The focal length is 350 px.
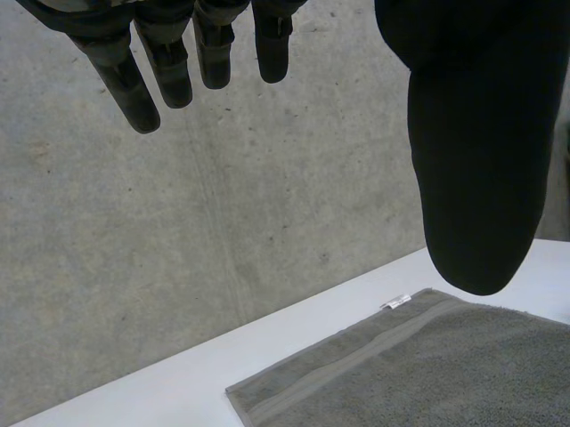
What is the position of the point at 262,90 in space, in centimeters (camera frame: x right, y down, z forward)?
(-4.8, -25.7, 70.9)

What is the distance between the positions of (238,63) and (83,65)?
27.1cm

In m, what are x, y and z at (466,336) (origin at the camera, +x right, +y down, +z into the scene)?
(0.242, 0.162, 0.466)

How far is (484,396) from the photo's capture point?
36.4cm

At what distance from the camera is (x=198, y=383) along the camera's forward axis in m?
0.54

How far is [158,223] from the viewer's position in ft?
2.08

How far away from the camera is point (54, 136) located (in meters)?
0.56

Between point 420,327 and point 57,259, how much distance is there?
584 mm

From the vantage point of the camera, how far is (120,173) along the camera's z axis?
60.3cm

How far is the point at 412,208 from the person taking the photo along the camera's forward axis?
2.939 ft

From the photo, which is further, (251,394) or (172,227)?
(172,227)

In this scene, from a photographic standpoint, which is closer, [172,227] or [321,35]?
[172,227]

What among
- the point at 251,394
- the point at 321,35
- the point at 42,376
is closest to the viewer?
the point at 251,394

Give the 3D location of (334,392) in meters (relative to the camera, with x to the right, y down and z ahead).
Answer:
(0.059, 0.214, 0.421)

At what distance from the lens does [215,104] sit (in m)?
0.67

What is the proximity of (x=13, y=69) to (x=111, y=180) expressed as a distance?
212 millimetres

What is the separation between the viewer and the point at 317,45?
75.8 centimetres

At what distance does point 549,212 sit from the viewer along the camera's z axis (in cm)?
116.8

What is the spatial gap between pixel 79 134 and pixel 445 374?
2.106 ft

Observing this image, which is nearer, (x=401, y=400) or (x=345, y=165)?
(x=401, y=400)

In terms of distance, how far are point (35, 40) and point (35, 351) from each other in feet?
1.63

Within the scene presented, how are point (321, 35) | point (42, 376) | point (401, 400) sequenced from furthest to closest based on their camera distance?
point (321, 35), point (42, 376), point (401, 400)

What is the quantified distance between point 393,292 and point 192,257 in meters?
0.40
